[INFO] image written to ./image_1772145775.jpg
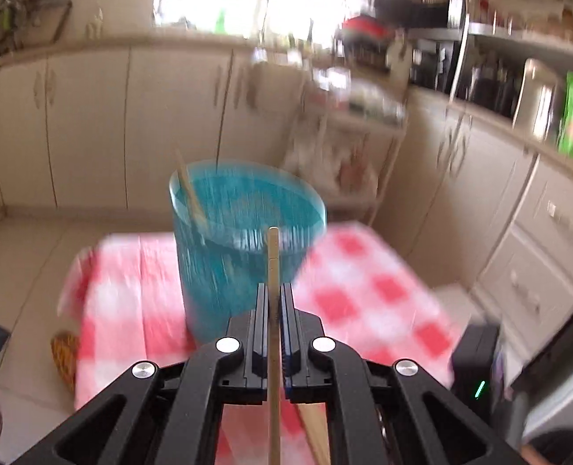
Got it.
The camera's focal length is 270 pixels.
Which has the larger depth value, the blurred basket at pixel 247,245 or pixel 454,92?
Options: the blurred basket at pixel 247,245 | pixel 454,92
pixel 454,92
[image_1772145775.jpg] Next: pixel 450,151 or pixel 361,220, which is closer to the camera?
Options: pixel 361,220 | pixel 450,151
pixel 450,151
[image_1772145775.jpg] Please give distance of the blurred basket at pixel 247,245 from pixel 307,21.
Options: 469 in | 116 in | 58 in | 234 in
58 in
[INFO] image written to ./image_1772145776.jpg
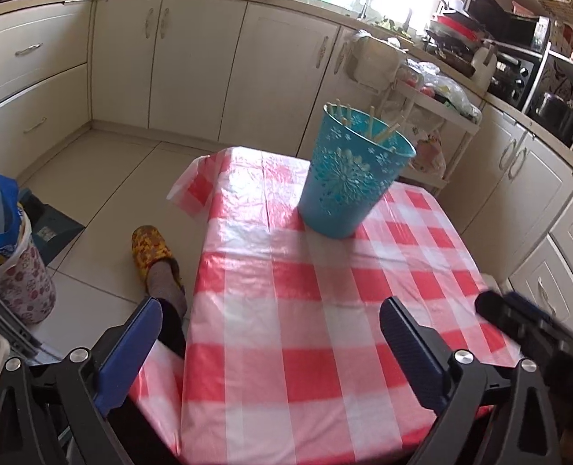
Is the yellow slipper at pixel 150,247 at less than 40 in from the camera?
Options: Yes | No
Yes
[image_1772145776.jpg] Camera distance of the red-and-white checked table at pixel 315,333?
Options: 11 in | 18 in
11 in
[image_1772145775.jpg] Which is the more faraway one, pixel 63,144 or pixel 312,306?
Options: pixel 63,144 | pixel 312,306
pixel 63,144
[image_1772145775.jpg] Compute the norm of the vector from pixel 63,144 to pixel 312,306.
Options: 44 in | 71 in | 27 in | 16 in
44 in
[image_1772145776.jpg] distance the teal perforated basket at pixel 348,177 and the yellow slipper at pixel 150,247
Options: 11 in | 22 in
22 in
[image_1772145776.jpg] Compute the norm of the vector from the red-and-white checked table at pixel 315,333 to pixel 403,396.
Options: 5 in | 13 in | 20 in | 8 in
5 in
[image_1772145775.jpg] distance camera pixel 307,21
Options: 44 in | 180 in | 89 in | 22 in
44 in
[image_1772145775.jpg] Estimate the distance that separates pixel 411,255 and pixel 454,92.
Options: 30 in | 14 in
30 in
